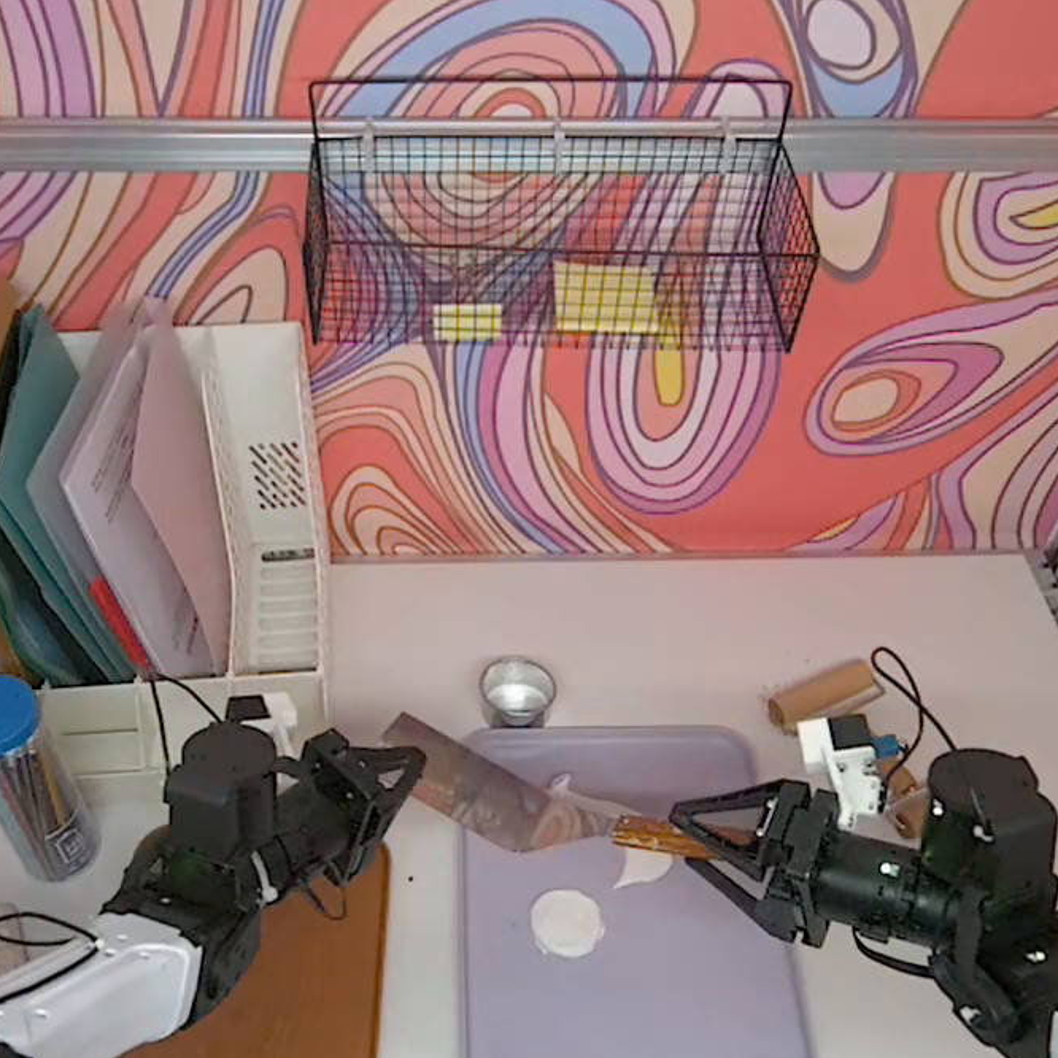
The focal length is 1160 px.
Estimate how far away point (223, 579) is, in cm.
107.4
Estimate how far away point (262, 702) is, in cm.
84.9
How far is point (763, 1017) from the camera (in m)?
0.907
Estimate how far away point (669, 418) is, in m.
1.139
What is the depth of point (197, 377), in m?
1.077
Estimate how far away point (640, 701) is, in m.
1.096
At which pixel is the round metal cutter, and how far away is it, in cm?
(515, 688), 111.3 cm
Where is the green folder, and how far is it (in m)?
(69, 642), 0.974 m
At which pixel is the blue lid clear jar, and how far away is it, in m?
(27, 787), 0.893 m
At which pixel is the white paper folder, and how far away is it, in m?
(140, 486), 0.859 m
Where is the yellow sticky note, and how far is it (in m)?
(588, 296), 0.917 m
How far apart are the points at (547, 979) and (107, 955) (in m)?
0.424
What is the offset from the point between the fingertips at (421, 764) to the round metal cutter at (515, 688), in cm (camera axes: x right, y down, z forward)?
8.1, -5.4, 24.0
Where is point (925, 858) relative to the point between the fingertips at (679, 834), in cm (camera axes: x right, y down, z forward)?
12.0, -0.2, -11.6
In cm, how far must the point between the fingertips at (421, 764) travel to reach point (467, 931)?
16.9
